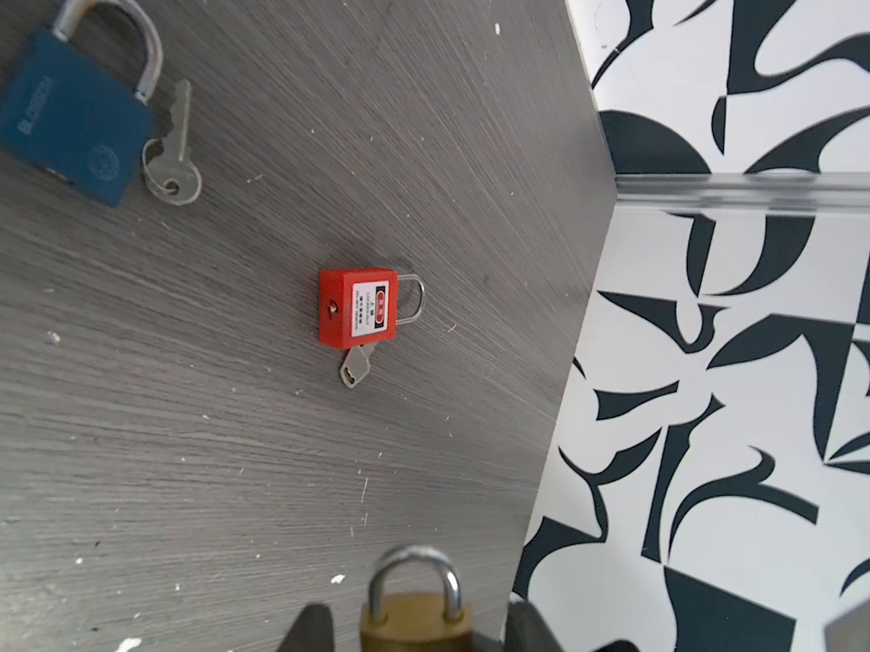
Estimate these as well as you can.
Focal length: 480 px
Q1. Measuring how far the blue padlock at column 70, row 124 is from the key at column 353, row 365, with the tape's end hooked on the key at column 353, row 365, which way does the tape run across the photo: right or left?
A1. left

Q2. With pixel x growing to the right, is the x of the small brass padlock at column 415, row 637 minus the x of the blue padlock at column 70, row 124 negative or positive?
A2. positive

Q3. In a re-render with exponential distance fog, which would show weaker contrast, the small brass padlock at column 415, row 637 or the red padlock at column 356, row 309?
A3. the red padlock

Q4. Rejecting the object shown higher in the frame, which of the blue padlock at column 70, row 124 or the key at column 353, row 365 would be chosen?
A4. the key

Q5. If a function returns true when its first argument is nearer the camera, does `check(the red padlock at column 356, row 309, the blue padlock at column 70, row 124)` return true?
A5. no

